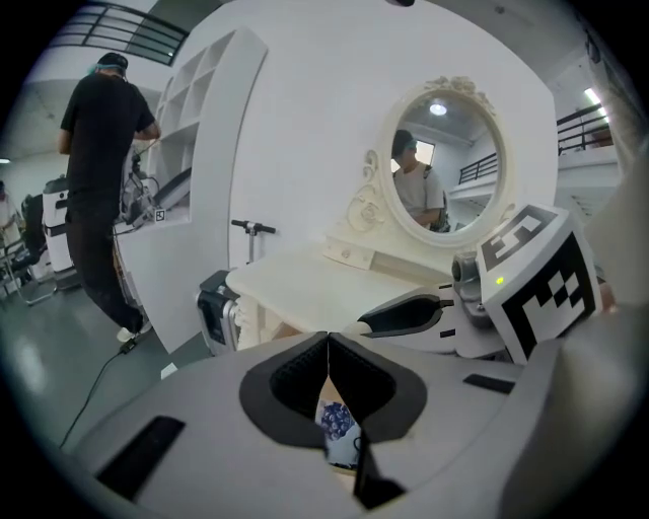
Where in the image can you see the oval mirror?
(446,173)

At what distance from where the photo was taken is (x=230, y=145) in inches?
25.90

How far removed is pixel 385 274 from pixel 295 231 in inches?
17.68

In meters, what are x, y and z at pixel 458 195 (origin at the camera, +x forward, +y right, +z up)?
(0.466, 0.517, 0.241)

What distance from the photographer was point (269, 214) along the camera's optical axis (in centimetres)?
74.6

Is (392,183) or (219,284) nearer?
(392,183)

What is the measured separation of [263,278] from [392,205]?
491 millimetres

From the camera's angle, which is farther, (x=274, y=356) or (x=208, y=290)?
(x=208, y=290)

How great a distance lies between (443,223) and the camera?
506 mm

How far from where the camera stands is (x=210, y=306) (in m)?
0.509

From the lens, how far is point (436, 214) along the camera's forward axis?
510 mm

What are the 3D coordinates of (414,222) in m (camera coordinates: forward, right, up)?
(0.515, 0.324, 0.126)

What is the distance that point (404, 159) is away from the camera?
1.616 feet

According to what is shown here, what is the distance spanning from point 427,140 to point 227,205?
106.0 centimetres

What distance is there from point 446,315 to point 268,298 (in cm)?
29.3

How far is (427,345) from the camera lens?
86 mm

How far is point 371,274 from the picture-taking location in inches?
19.86

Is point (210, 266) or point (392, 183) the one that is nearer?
point (392, 183)
